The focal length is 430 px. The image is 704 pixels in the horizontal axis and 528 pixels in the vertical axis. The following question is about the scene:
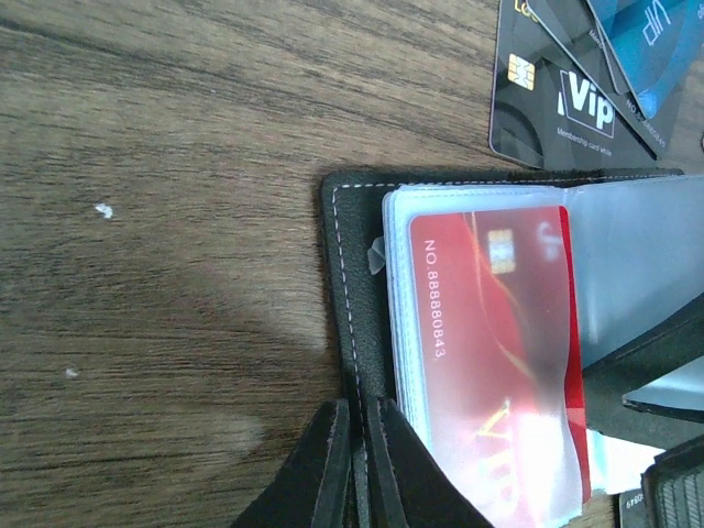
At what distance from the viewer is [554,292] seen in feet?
0.383

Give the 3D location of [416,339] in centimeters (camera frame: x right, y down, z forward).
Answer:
(1.3, 1.6, 9.7)

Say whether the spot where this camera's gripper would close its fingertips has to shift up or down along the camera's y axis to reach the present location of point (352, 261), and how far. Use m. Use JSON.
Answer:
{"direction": "up", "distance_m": 0.036}

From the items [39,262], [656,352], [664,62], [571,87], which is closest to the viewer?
[39,262]

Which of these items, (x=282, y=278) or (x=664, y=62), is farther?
(x=664, y=62)

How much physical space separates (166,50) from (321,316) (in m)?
0.063

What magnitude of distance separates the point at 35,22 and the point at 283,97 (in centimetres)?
4.5

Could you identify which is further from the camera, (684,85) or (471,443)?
(684,85)

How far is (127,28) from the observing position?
8.1 cm

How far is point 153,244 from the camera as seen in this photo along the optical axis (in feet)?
0.271

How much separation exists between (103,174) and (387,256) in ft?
0.191

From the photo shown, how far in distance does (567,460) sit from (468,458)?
37 millimetres

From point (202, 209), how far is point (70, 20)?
0.040m

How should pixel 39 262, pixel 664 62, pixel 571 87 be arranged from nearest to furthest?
pixel 39 262
pixel 571 87
pixel 664 62

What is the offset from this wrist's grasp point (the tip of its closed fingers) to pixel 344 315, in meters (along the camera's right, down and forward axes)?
(-0.003, -0.024, 0.002)

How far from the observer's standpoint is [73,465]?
0.249ft

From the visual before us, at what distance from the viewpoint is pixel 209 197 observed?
0.287ft

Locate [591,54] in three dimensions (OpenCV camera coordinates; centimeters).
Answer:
(8.0, -7.2, 14.5)

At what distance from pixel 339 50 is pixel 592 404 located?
0.119m

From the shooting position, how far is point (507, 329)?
109mm

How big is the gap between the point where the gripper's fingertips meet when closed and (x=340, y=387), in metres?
0.010

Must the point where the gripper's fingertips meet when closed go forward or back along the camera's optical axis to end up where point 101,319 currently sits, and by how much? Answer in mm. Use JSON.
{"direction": "back", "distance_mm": 17}

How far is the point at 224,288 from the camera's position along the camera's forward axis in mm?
89

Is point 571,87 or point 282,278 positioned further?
point 571,87

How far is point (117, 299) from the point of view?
7.9 centimetres

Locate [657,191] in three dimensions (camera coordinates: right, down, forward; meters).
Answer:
(0.084, -0.021, 0.119)

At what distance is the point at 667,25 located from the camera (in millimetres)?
165
